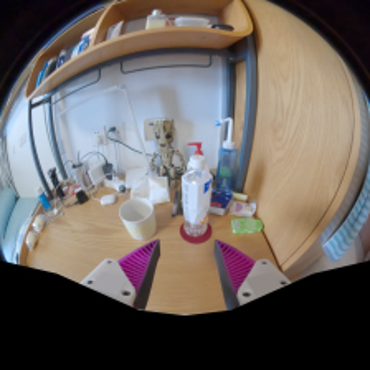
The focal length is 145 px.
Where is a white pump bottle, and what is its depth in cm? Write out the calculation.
Location: (195, 194)
Edges: (182, 195), (210, 195)
Size in pixels = 210 − 182 = 28 px
Real size ≈ 5.9 cm
Depth = focal length × real size ÷ size in pixels = 145 × 5.9 ÷ 28 = 30.6 cm
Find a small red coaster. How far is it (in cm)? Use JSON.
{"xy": [195, 240], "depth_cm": 34.8}
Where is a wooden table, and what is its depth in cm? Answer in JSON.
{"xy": [74, 248], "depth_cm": 29.6}
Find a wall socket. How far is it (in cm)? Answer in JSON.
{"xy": [149, 133], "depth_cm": 50.9}
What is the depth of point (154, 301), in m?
0.214
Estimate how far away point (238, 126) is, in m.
0.473
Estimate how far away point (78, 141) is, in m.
0.525
